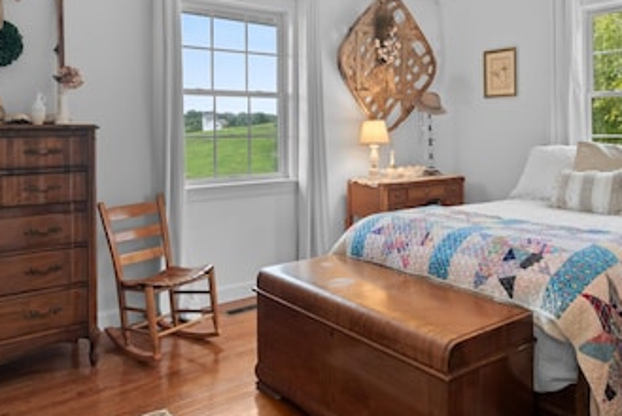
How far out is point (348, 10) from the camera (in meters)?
4.62

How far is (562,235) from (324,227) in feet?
7.52

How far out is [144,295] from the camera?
3.66 m

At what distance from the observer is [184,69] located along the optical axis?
3.99 m

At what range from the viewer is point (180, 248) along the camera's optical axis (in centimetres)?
385

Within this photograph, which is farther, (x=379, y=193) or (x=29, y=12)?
(x=379, y=193)

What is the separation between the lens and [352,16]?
183 inches

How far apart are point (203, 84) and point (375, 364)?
8.63ft

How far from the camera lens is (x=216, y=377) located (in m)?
3.08

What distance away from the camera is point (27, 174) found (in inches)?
116

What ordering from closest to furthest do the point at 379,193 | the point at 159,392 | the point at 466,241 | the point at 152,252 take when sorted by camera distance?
1. the point at 466,241
2. the point at 159,392
3. the point at 152,252
4. the point at 379,193

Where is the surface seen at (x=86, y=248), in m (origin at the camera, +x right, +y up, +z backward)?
(-1.15, -0.19, -3.13)

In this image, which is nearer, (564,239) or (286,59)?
(564,239)

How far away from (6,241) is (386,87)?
3.05m

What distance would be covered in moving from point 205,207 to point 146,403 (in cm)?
159

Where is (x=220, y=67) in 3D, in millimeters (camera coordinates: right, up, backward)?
(-652, 1038, -4153)

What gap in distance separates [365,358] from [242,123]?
8.37 ft

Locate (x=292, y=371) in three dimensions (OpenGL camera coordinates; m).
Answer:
(-0.07, -0.70, -2.64)

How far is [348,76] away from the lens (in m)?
4.61

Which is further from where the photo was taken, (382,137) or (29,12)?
(382,137)

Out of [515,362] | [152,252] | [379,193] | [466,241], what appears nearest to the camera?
[515,362]

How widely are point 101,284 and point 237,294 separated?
0.97 m

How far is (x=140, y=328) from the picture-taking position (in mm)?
3556
